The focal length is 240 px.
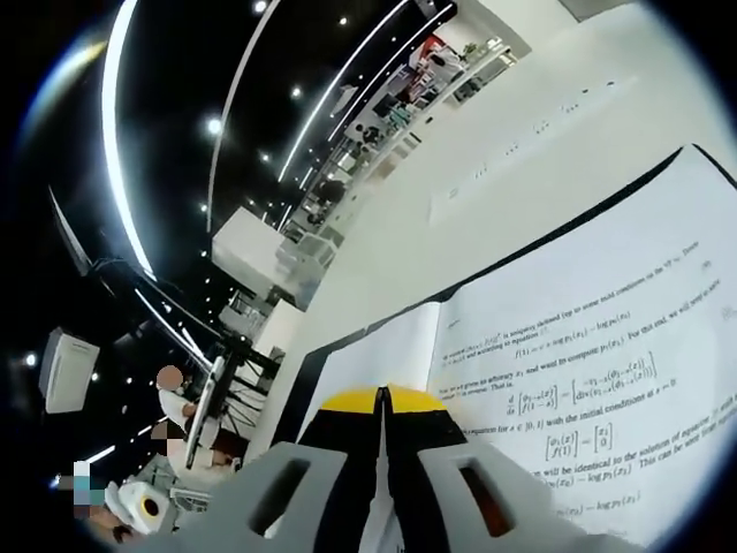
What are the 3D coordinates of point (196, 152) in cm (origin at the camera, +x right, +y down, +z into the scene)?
(-237.4, -169.0, 218.8)

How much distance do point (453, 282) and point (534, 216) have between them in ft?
0.234

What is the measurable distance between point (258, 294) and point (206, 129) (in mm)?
3162

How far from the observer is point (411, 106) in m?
2.401

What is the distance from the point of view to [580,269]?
0.235 feet

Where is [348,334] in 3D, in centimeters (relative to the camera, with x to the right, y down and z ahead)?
(-3.2, 5.9, 26.5)

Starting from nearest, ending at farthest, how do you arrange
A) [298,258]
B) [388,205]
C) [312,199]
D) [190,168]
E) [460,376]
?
1. [460,376]
2. [388,205]
3. [190,168]
4. [298,258]
5. [312,199]

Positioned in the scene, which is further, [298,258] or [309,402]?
[298,258]

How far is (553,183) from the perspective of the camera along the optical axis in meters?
0.118

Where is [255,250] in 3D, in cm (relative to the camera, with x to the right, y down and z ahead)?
(-224.1, -56.8, 403.9)

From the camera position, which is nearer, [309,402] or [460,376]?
[460,376]

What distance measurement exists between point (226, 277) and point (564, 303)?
17.261 ft

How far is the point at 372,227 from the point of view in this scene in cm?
50.5

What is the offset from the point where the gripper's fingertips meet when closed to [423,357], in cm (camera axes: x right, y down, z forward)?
(2.1, -2.0, 0.1)

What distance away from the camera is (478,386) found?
0.279 ft

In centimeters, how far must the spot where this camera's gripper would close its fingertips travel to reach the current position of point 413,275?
11.7

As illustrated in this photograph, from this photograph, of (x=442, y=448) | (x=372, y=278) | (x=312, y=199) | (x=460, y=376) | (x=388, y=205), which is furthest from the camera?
(x=312, y=199)

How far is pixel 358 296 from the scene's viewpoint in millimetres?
315

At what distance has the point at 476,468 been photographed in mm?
48

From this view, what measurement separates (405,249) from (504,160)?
0.145 m

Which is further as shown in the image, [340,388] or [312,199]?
[312,199]

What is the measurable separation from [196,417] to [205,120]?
321.0cm

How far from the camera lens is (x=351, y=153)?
15.426 feet

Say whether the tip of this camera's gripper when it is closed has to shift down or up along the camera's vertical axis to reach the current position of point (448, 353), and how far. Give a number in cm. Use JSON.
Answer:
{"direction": "up", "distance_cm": 2.7}

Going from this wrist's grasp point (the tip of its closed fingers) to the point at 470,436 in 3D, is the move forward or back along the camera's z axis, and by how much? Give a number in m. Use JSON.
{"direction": "back", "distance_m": 0.053}

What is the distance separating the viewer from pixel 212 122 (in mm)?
2022

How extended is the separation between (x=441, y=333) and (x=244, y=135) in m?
4.197
